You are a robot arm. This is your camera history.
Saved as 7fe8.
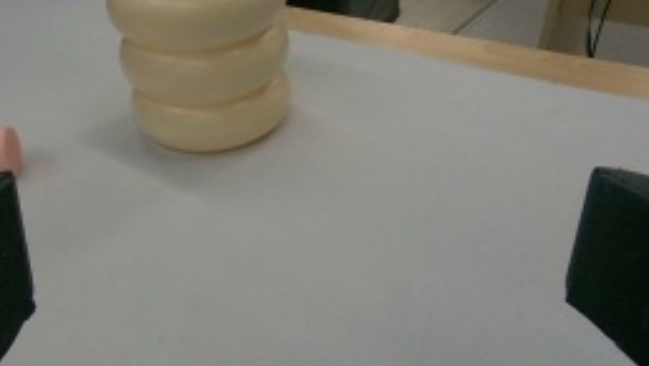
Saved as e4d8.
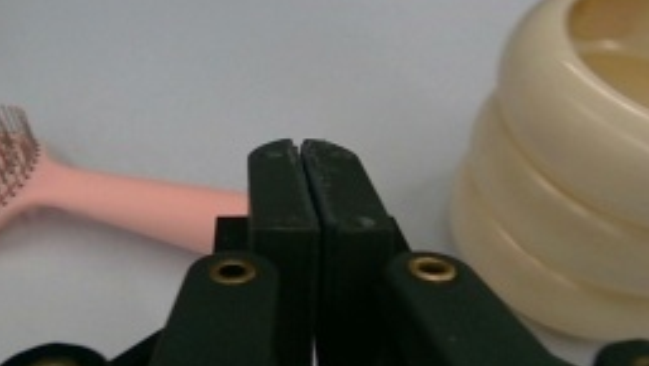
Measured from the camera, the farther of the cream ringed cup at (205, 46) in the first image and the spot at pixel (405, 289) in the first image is the cream ringed cup at (205, 46) in the first image.
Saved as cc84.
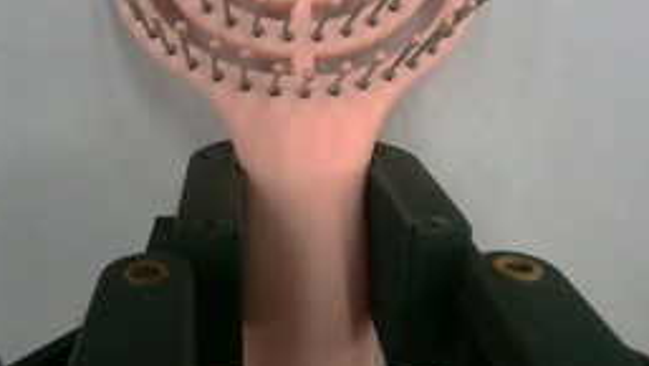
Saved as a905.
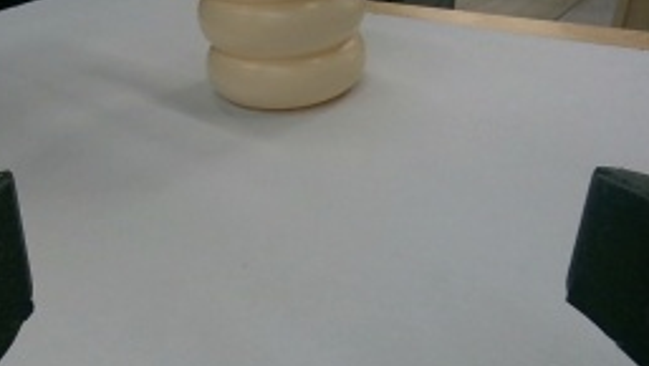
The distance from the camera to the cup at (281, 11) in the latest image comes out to 0.301 m.
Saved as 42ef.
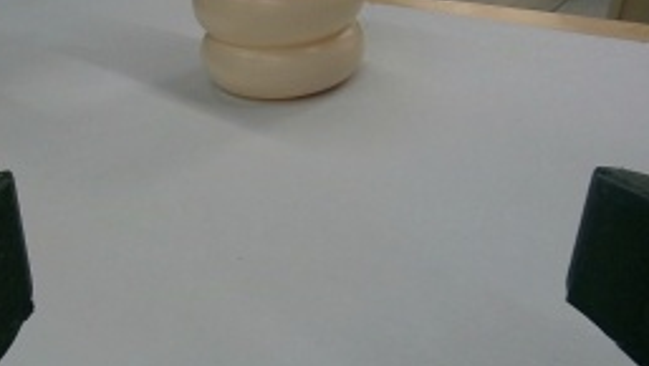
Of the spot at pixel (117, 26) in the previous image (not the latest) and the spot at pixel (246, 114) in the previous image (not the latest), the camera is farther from the spot at pixel (117, 26) in the previous image (not the latest).
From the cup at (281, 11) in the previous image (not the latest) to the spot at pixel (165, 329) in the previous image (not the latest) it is 0.186 m.
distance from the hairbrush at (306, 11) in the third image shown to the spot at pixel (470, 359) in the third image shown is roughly 0.059 m
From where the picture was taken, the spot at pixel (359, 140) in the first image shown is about 0.342 m away.
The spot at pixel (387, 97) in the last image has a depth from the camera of 0.330 m.
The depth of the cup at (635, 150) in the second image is 0.153 m.
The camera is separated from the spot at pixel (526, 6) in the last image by 2.663 m.
